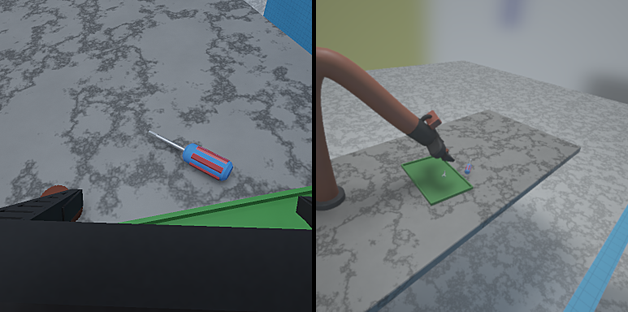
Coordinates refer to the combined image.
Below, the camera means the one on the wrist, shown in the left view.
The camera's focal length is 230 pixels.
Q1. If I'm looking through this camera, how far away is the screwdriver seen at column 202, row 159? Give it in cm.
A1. roughly 20.5 cm

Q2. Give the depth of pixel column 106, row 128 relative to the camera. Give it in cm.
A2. roughly 26.5 cm

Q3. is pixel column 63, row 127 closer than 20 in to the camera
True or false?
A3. true

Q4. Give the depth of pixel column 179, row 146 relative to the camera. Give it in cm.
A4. roughly 22.4 cm

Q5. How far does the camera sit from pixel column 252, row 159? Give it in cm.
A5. roughly 22.0 cm

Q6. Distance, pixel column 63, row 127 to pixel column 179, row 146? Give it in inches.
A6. roughly 5.5 in

